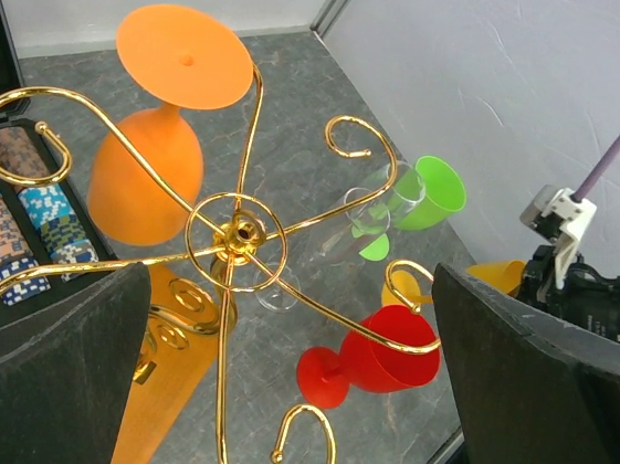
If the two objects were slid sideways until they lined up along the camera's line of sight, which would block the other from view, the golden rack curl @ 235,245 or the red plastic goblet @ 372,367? the golden rack curl
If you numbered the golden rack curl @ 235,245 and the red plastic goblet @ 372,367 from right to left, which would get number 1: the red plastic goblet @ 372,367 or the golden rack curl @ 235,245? the red plastic goblet
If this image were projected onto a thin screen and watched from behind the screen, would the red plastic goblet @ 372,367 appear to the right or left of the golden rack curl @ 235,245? left
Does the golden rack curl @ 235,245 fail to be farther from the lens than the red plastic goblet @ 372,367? yes
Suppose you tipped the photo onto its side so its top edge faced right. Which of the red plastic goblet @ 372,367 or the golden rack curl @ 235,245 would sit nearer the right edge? the golden rack curl
